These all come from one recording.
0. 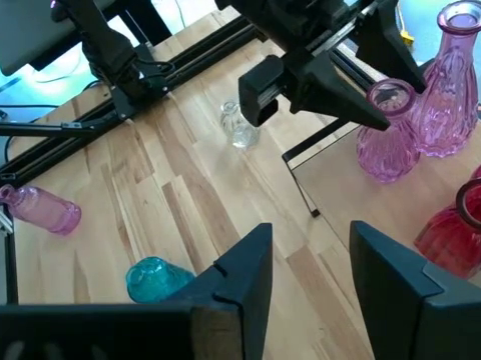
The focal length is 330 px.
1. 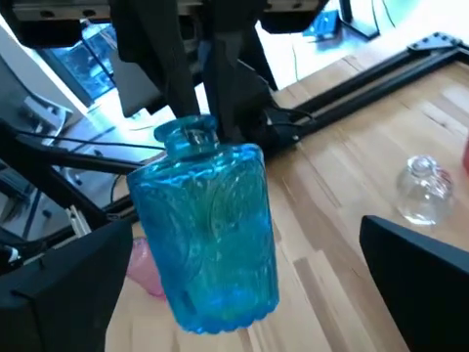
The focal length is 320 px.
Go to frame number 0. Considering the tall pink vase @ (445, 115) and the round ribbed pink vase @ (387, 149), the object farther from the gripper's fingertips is the tall pink vase.
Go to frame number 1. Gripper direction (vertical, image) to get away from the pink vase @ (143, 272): up.
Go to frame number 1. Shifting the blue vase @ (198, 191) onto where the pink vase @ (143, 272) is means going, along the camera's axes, 10 cm to the left, 13 cm down and 32 cm forward.
